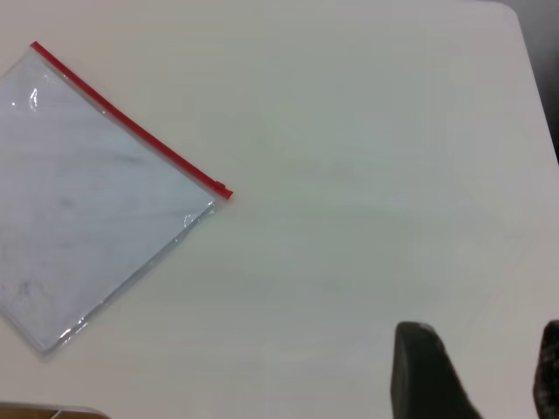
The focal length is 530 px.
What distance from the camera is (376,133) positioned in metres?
0.60

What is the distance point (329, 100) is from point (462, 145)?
0.522 feet

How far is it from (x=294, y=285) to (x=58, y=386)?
22.6cm

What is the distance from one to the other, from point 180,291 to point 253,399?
12.3cm

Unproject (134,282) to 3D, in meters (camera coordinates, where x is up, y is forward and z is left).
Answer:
(-0.066, 0.512, 0.135)

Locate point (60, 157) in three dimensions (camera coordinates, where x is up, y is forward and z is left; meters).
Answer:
(0.062, 0.589, 0.235)

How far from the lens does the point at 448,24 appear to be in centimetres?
70.1

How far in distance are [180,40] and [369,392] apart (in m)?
0.49

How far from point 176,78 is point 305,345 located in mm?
365

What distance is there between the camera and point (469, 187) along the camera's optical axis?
22.25 inches

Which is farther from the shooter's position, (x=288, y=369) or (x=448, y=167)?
(x=448, y=167)

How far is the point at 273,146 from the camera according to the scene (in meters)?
0.60

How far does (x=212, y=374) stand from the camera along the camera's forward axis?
46.6cm

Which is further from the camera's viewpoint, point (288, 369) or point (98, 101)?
point (98, 101)

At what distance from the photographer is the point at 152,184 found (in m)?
0.57

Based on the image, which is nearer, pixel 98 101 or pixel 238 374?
pixel 238 374

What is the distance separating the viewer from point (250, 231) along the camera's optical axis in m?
0.54

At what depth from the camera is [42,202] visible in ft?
1.83

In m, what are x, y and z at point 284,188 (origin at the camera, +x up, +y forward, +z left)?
(0.027, 0.567, -0.010)

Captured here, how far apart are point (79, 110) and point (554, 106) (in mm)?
893

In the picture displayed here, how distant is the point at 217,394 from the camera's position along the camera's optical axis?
0.46 m
